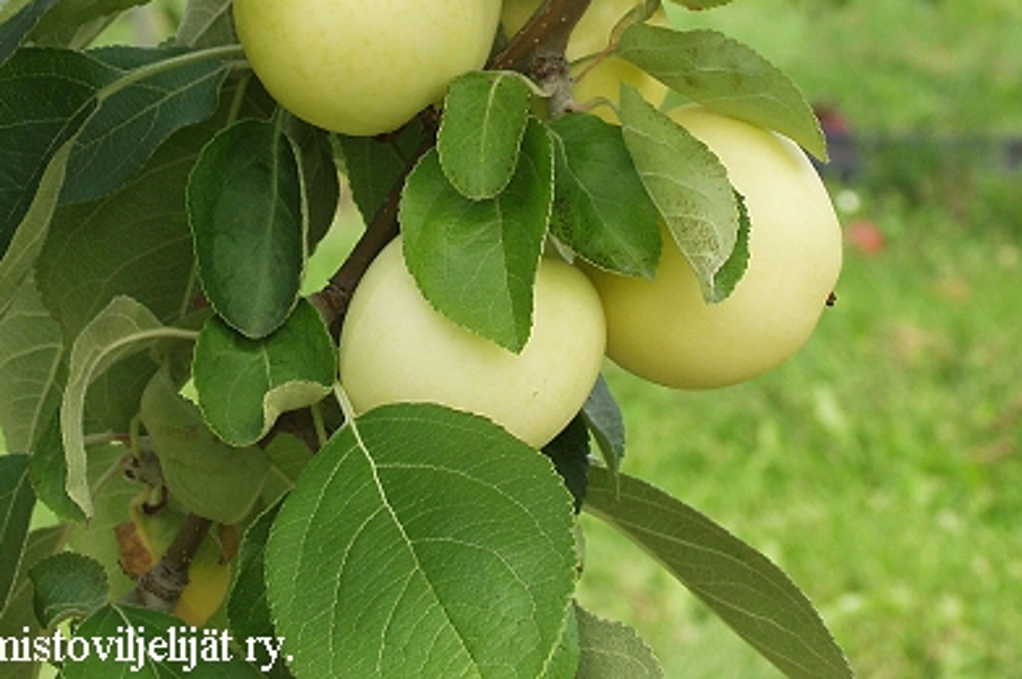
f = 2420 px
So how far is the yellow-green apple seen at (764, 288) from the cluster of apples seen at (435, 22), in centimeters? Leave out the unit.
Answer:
11
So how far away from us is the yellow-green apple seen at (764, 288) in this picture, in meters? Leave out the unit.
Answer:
0.64
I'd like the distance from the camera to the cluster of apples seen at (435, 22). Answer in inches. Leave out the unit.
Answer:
24
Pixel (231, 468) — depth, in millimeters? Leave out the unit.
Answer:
668
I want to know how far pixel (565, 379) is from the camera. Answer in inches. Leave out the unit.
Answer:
24
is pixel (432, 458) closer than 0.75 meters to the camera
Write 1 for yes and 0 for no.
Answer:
1
